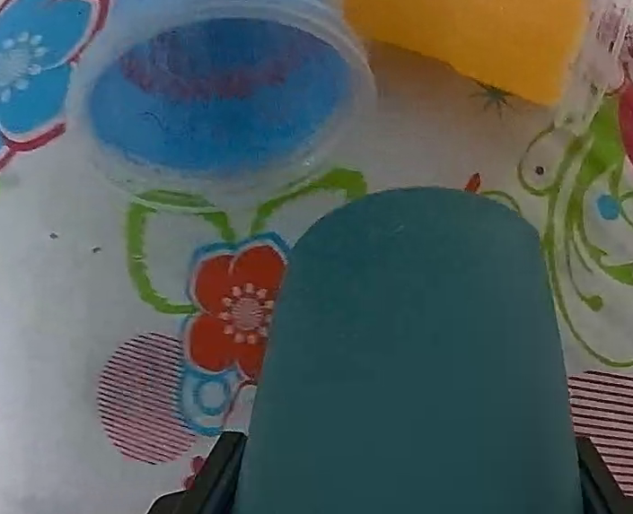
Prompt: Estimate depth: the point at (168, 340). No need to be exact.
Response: 162 millimetres

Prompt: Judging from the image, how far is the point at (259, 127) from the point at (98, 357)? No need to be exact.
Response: 88 millimetres

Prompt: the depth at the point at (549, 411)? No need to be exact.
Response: 90 millimetres

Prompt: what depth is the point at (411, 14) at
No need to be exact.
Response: 152 millimetres

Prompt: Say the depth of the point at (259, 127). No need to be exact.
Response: 175 millimetres

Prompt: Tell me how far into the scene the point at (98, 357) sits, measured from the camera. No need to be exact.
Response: 161 millimetres

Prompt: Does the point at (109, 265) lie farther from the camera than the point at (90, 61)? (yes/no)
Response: yes

